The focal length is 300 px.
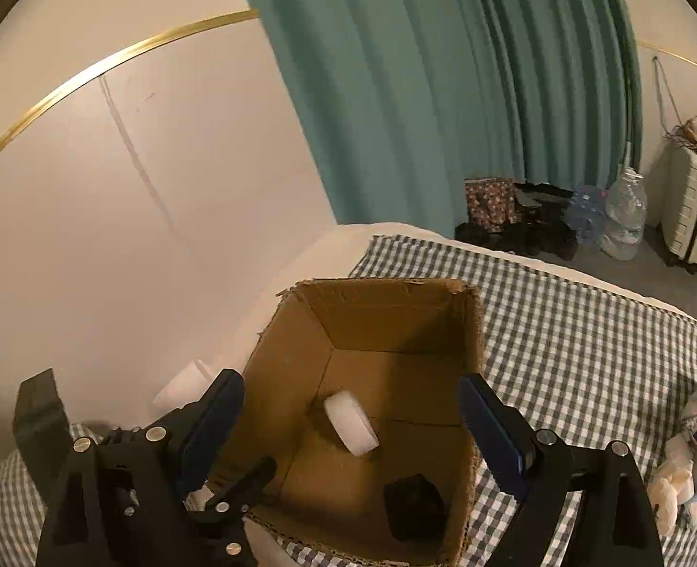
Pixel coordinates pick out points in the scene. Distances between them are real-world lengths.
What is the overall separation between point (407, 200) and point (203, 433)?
0.961 meters

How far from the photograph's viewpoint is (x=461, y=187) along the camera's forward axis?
1.263 meters

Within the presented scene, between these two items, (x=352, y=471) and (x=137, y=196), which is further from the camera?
(x=137, y=196)

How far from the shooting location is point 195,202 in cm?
44.5

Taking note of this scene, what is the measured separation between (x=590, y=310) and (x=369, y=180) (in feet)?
2.172

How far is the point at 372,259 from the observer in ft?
1.852

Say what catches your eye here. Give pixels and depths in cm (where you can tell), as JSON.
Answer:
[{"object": "white tape roll", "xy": [351, 422], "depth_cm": 30.1}, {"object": "suitcase", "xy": [692, 215]}]

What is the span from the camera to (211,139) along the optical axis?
42.9 centimetres

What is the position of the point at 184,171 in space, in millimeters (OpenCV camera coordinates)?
(-273, -187, 413)

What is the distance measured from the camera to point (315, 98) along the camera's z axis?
0.652 m

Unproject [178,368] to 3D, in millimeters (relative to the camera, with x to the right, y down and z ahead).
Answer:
(-326, 160, 481)

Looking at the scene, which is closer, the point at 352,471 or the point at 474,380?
the point at 474,380

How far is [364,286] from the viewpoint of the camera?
33.2 cm

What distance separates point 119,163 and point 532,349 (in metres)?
0.663

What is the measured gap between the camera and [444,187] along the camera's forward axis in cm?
107.7

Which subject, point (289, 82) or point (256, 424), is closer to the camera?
point (256, 424)

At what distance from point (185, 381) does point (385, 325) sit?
0.366 meters

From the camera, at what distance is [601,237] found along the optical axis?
106.0 centimetres
